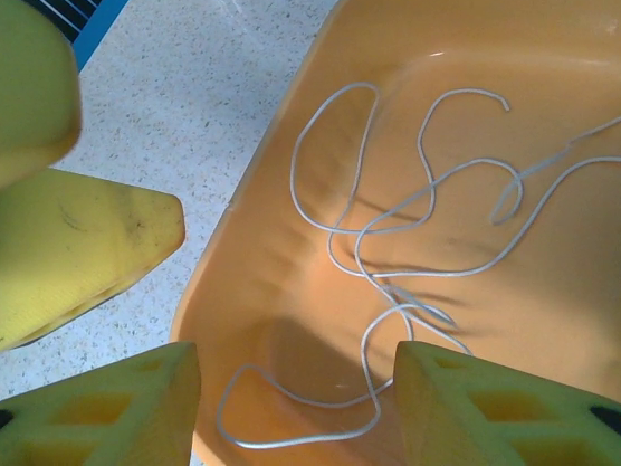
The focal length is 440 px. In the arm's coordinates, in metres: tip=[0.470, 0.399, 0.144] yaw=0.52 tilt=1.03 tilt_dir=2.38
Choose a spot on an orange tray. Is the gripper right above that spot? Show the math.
Orange tray: at (265, 264)
Spot straight below the gripper: (419, 402)
Offset right in the image ≈ -0.061 m
Offset up in the image ≈ 0.064 m
Image right, in the arm's axes = (cos(yaw), sin(yaw)) = (cos(0.52), sin(0.52)) = (0.868, 0.497)
Image up, in the arm's axes = (-sin(yaw), cos(yaw)) = (-0.497, 0.868)
Move = offset right × image right + offset up × image up = -0.061 × (0.868, 0.497) + 0.064 × (-0.497, 0.868) = (-0.085, 0.025) m
New position = tip + move = (0.470, 0.399) + (-0.085, 0.025) = (0.385, 0.424) m
Distance to move = √((-0.085)² + 0.025²) = 0.089 m
Lined up (within 0.02 m)? 0.089 ≥ 0.02, so no
